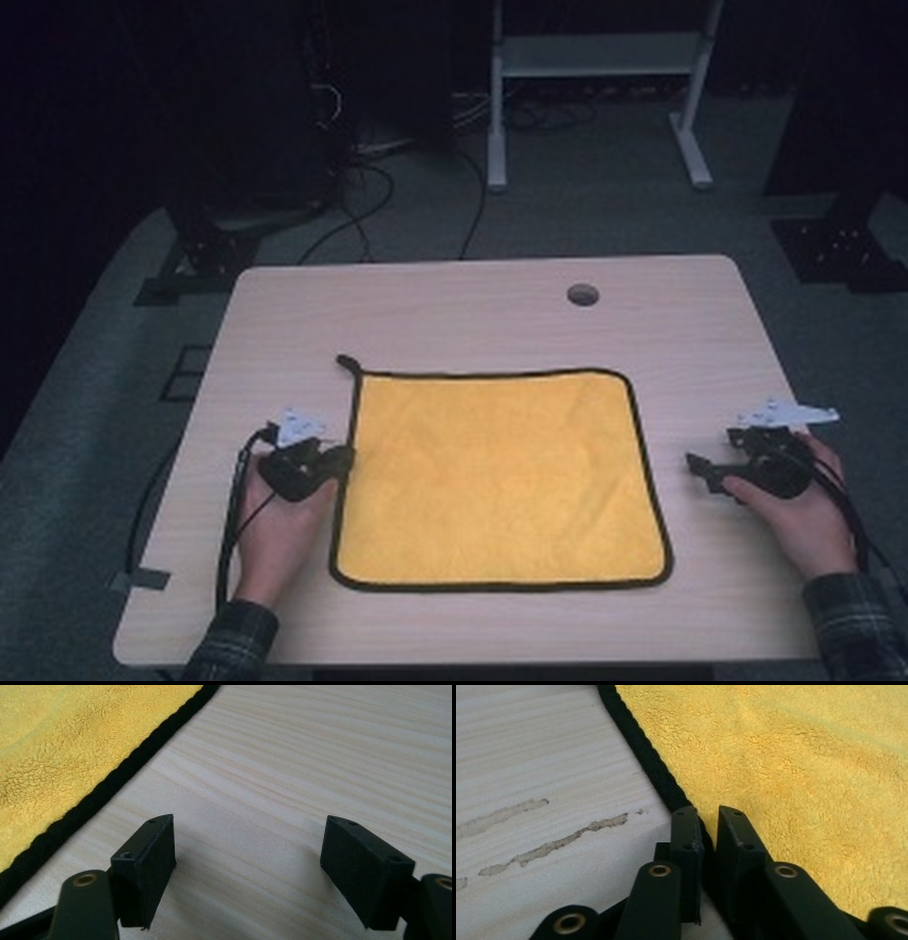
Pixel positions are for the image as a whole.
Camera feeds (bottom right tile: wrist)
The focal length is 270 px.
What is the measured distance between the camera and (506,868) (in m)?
0.105

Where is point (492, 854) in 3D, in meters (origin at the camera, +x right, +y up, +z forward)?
(-0.078, -0.017, 0.107)

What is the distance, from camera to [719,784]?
133 millimetres

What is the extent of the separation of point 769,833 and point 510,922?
10.9 centimetres

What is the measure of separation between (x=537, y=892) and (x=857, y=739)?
185mm

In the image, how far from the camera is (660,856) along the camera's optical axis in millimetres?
84

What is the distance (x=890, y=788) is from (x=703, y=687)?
0.405 feet

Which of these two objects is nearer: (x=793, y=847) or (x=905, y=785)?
(x=793, y=847)

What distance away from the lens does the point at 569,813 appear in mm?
119

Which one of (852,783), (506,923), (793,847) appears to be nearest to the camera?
(506,923)

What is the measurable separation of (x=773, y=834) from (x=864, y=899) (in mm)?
44

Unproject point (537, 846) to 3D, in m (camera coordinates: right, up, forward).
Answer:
(-0.061, -0.014, 0.110)

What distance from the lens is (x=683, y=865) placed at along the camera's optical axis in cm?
7.3

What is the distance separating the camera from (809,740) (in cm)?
15.3

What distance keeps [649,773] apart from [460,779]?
0.090 metres

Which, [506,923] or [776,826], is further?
[776,826]

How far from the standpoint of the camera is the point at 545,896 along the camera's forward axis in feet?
0.329

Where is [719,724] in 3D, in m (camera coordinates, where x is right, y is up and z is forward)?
(0.022, 0.052, 0.156)

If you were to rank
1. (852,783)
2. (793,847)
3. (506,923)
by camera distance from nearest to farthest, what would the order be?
(506,923) < (793,847) < (852,783)

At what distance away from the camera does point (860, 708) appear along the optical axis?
0.566 feet

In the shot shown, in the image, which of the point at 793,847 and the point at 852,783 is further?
the point at 852,783

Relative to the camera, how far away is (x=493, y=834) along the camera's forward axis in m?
0.112

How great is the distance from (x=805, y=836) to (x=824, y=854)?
0.011m
